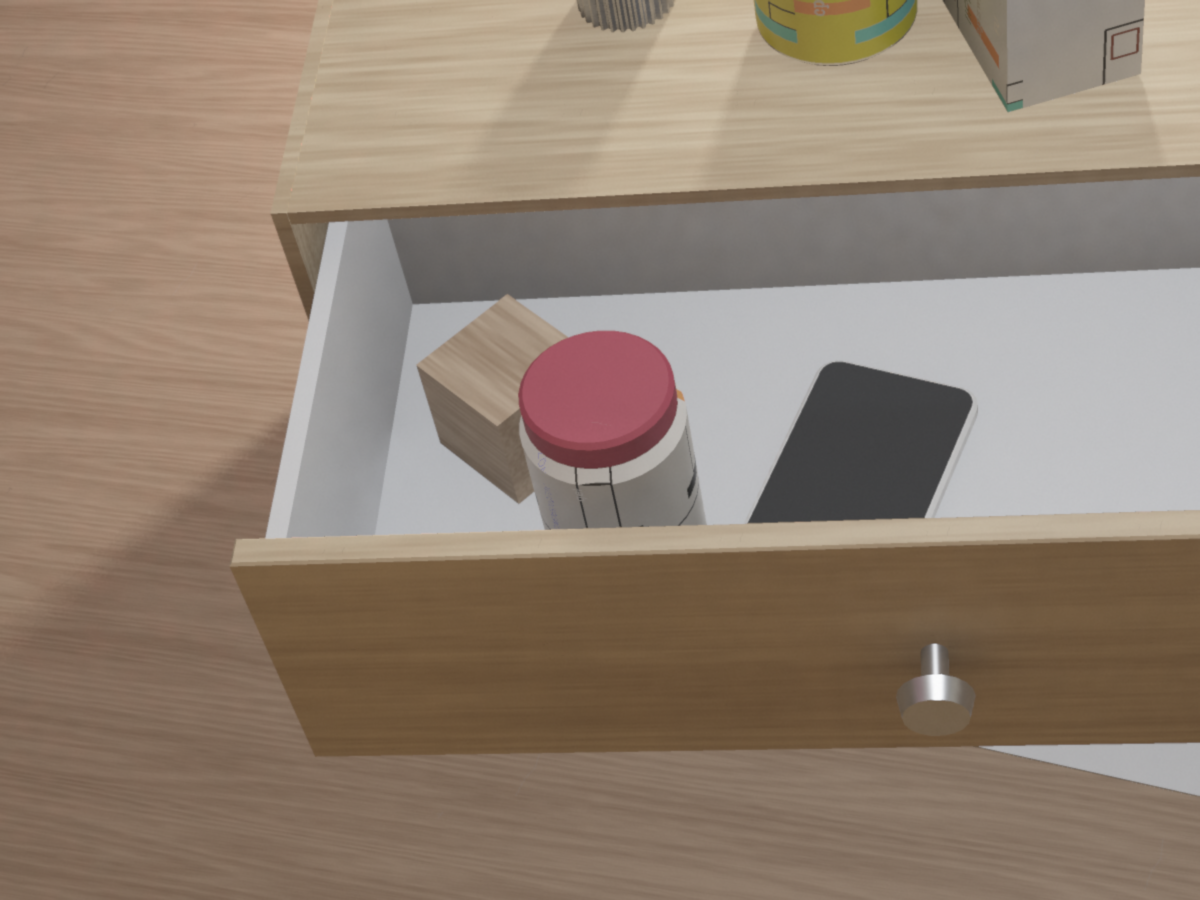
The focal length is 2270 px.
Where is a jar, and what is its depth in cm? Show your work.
Location: (608, 435)
Opposite edges: (523, 449), (688, 421)
Span in the image = √((688 - 523)² + (449 - 421)²) = 167 px
Physical span ≈ 6.4 cm
Depth = focal length × physical span / span in the image = 2270 × 6.4 / 167 = 87.0 cm
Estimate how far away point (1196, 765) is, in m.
1.016
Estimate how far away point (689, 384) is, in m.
1.001
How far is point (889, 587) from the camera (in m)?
0.790
